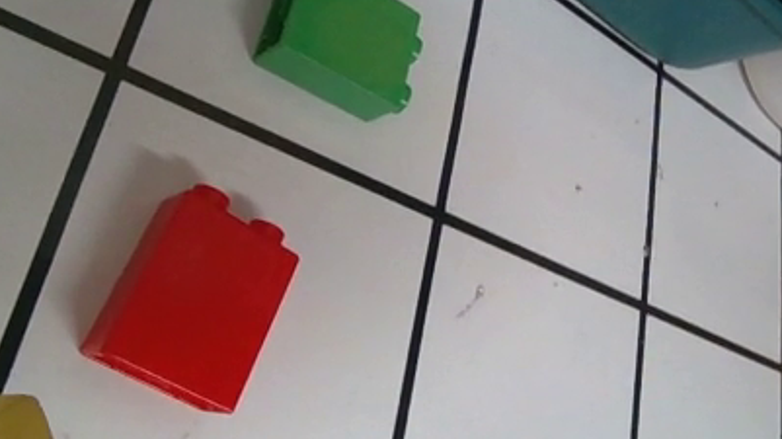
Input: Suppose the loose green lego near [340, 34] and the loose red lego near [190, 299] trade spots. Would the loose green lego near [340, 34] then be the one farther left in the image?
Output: Yes
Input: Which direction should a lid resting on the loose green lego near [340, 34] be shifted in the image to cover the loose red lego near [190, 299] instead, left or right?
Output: Left
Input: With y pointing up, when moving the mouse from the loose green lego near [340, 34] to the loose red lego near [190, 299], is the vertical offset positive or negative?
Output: Negative
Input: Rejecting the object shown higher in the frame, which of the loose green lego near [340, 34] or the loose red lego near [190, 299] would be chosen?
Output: The loose red lego
